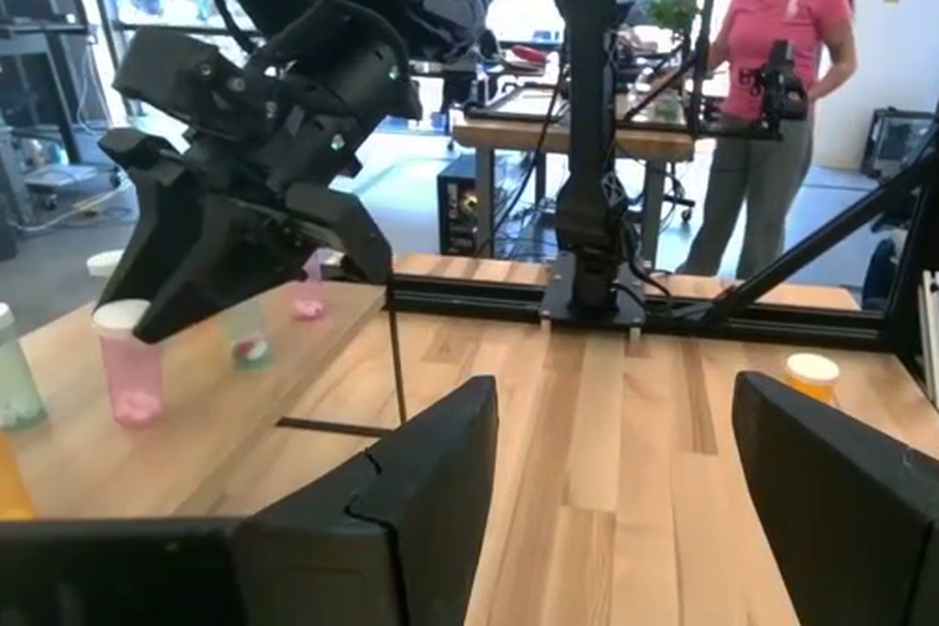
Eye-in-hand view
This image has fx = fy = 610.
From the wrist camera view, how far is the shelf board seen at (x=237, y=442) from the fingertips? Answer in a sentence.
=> The shelf board seen at (x=237, y=442) is 266 mm away.
